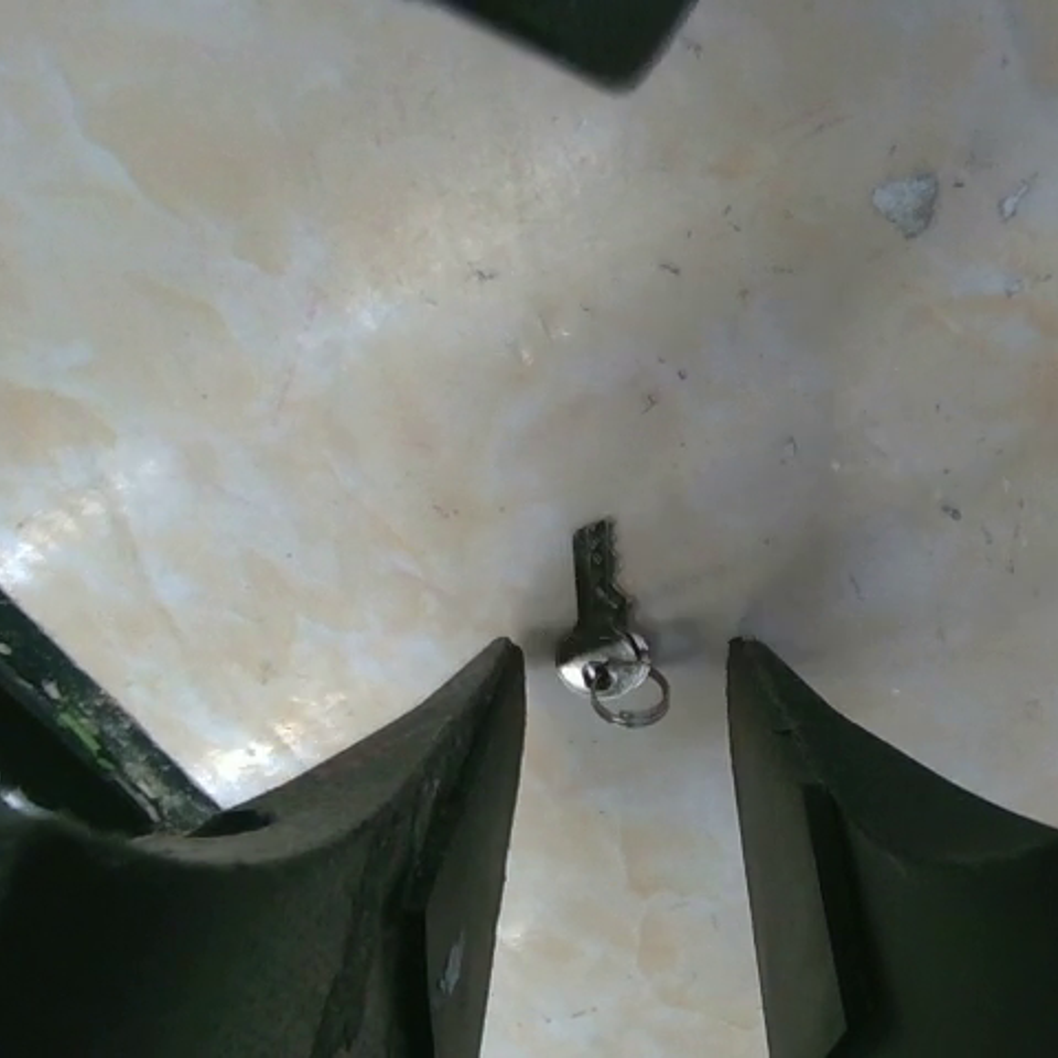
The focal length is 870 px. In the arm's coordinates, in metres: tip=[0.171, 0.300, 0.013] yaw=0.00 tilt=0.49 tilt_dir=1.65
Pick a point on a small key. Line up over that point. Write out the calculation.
Small key: at (605, 660)
Spot straight below the gripper: (631, 646)
Gap right in the image ~ -0.004 m
Gap up in the image ~ -0.003 m
Image right, in the arm's axes = (cos(yaw), sin(yaw)) = (cos(0.00), sin(0.00)) = (1.000, 0.000)
Image up, in the arm's axes = (-sin(yaw), cos(yaw)) = (0.000, 1.000)
Move = gap right * image right + gap up * image up = -0.004 * (1.000, 0.000) + (-0.003) * (0.000, 1.000) = (-0.004, -0.003) m
Goal = tip + move = (0.171, 0.300) + (-0.004, -0.003) = (0.167, 0.297) m
Length of the move = sqrt((-0.004)**2 + (-0.003)**2) = 0.005 m
Already lined up (within 0.02 m)? 0.005 < 0.02, so yes
